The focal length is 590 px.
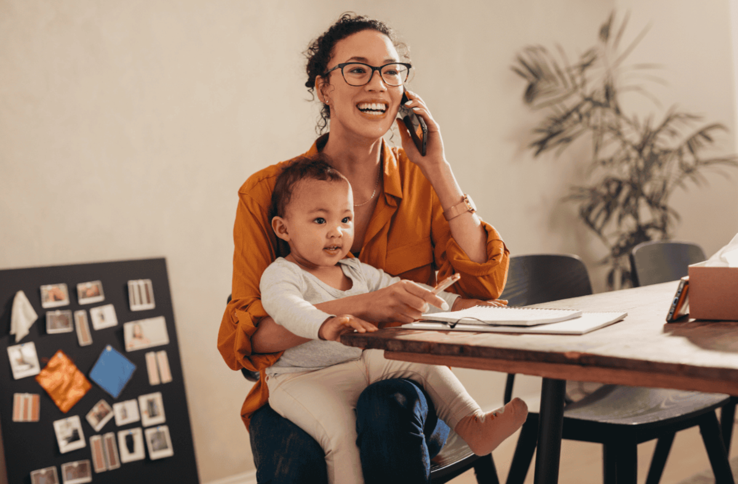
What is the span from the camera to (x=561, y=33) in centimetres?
359

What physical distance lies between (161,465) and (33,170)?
1.18 metres

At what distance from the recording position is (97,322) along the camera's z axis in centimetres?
219

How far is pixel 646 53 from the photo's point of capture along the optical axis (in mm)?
3729

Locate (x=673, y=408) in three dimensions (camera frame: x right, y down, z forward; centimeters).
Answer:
(81, 44, 157)

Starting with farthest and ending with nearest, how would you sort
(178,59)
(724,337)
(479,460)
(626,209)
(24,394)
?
(626,209), (178,59), (24,394), (479,460), (724,337)

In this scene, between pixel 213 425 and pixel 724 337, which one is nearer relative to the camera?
pixel 724 337

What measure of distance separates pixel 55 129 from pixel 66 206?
285mm

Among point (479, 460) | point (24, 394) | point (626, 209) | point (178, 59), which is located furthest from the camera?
point (626, 209)

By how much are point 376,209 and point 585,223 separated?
2.48m

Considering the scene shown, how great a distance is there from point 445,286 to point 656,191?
2974mm

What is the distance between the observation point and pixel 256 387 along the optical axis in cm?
138

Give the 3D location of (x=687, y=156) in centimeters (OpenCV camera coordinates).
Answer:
(191, -52, 354)

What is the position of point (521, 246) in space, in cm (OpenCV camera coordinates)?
(88, 3, 341)

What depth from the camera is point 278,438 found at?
1.14 metres

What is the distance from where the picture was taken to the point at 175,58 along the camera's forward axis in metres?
2.39

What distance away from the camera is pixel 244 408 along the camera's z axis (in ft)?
4.40

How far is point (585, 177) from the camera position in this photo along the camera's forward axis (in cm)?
370

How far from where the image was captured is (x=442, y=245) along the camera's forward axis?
5.07 feet

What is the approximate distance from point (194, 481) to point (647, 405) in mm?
1673

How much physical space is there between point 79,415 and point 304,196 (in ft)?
4.56

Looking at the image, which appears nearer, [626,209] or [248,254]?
[248,254]

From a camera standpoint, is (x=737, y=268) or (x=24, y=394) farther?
(x=24, y=394)
